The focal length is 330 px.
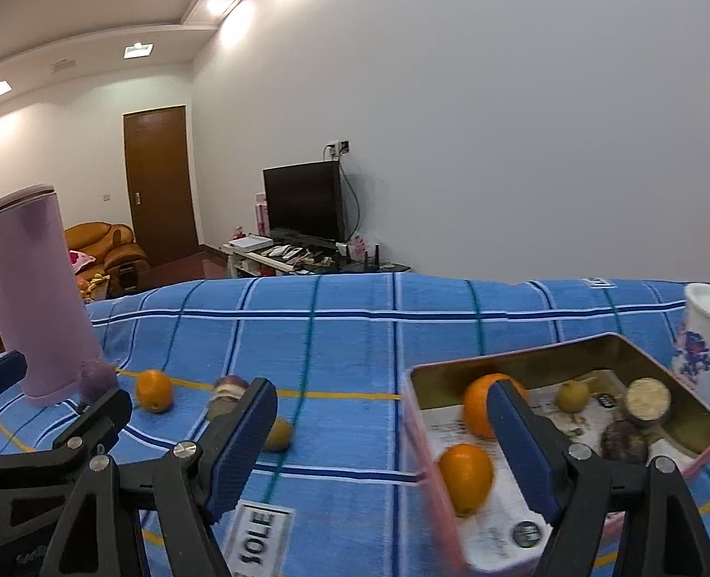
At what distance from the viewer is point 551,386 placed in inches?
9.31

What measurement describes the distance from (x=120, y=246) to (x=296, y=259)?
2.454 metres

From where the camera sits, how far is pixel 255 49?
7.052 ft

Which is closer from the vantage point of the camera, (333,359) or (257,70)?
(333,359)

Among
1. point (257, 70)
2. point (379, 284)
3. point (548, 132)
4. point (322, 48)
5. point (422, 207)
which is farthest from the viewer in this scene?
point (257, 70)

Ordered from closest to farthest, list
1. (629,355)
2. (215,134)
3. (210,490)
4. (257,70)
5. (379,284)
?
(210,490) < (629,355) < (379,284) < (257,70) < (215,134)

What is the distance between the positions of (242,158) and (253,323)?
2.823 metres

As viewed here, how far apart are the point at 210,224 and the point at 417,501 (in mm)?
4155

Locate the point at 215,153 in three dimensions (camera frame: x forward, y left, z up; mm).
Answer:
(3185, 1563, 1487)

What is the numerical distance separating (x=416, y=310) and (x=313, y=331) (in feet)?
0.324

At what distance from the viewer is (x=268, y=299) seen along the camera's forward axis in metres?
0.333

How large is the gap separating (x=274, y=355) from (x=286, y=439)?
102 mm

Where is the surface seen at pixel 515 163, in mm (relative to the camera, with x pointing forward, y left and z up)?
(1085, -603, 484)

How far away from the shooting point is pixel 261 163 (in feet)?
8.104

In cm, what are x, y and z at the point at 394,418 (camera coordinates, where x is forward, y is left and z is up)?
(23.4, -2.9, -9.9)

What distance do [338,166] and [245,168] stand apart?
1465mm

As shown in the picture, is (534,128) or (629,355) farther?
(534,128)

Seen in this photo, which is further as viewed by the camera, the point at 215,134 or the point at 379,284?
the point at 215,134

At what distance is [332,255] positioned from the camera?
170.9cm

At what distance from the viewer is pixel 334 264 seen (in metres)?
1.612

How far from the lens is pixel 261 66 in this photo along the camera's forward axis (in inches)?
84.72

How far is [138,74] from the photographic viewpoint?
291.6cm

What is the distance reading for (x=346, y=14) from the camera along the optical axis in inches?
55.47
